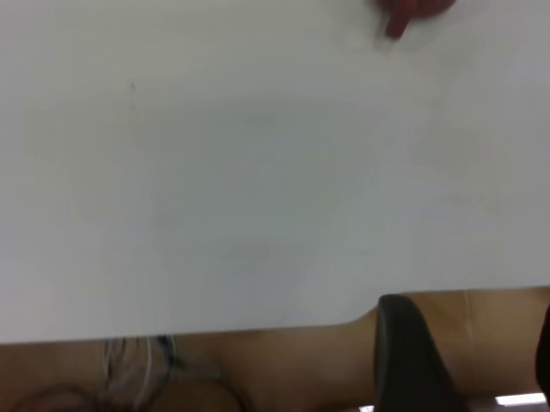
camera to the point @ (x=400, y=21) distance pls
[cm] A rough figure will do.
Answer: 48 cm
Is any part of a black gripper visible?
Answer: Yes, black gripper fingers can be seen at the lower right.
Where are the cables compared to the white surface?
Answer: Below it, near the floor
What distance separates the point @ (x=400, y=21) from pixel (x=352, y=259), in cm? A rough figure will do.
Answer: 22 cm
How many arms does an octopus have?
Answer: Eight arms
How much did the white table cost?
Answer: The photo can't show what the table cost, so I can't tell.
